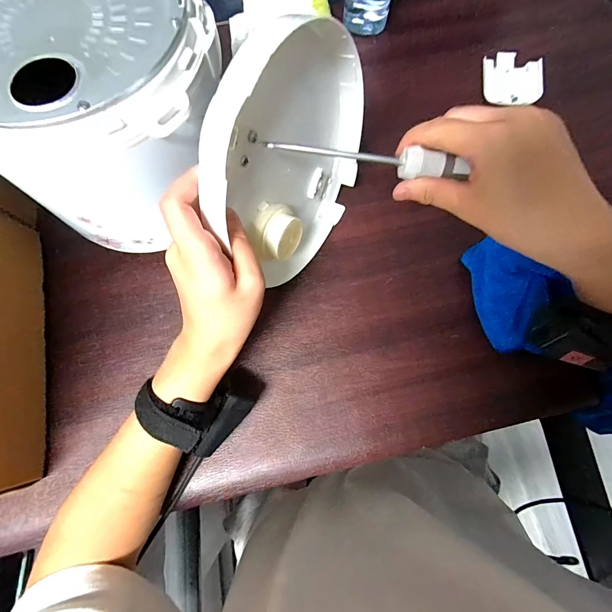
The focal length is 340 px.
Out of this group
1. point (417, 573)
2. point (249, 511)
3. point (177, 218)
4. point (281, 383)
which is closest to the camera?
point (177, 218)

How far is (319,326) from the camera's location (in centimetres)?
36.9

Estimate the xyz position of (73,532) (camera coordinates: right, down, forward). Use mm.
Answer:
(-178, 173, 258)

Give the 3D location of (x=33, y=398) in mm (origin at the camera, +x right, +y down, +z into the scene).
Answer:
(-269, 91, 334)

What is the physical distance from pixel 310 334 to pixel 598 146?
57.9 cm

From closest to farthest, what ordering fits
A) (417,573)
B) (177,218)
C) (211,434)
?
(177,218), (417,573), (211,434)

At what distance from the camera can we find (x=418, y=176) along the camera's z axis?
23.5 centimetres

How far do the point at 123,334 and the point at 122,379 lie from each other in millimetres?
49

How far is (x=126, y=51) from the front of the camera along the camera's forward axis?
23.0cm

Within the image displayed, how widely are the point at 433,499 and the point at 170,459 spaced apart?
307mm

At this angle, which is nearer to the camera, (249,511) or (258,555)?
(258,555)

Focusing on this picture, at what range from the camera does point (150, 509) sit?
0.277 meters

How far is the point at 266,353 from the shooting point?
36.1 cm

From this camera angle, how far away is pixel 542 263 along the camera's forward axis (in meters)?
0.217

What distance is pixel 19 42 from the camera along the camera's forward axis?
0.770 ft

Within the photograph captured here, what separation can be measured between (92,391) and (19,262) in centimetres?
15.6

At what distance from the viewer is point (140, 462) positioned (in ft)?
0.878

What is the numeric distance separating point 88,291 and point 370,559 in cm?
39.0

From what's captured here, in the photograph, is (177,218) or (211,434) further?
(211,434)

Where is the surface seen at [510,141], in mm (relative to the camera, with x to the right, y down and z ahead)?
(111, -90, 184)

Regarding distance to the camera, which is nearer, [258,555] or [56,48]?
[56,48]

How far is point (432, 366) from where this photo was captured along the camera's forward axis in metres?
0.358

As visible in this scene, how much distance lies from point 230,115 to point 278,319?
218mm
